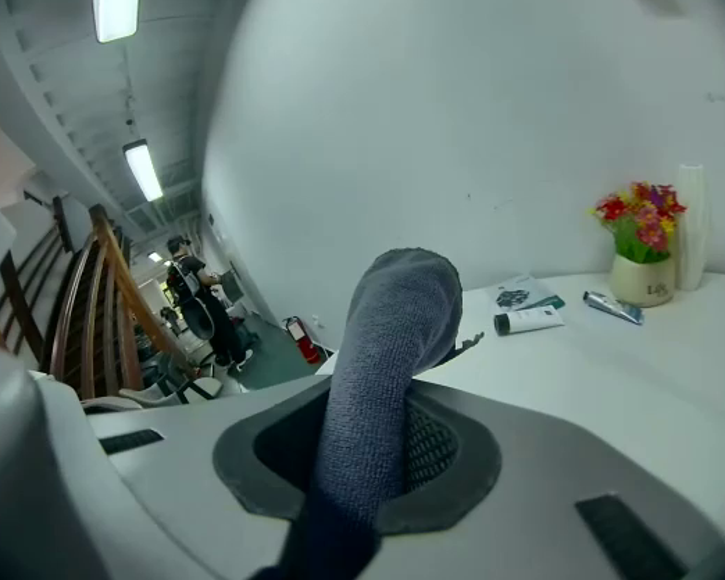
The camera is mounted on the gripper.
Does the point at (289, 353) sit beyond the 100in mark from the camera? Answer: no
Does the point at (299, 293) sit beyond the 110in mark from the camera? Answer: no
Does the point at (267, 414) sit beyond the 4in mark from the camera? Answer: no
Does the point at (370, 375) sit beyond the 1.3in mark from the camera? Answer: yes
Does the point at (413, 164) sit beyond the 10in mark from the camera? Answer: yes
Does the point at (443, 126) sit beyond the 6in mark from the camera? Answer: yes
